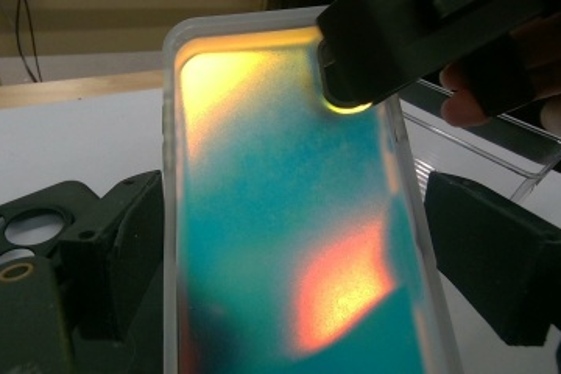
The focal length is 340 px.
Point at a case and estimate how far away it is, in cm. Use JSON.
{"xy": [295, 234], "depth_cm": 8.6}
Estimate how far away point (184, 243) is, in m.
0.084
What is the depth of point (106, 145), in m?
0.286
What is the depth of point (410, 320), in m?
0.079
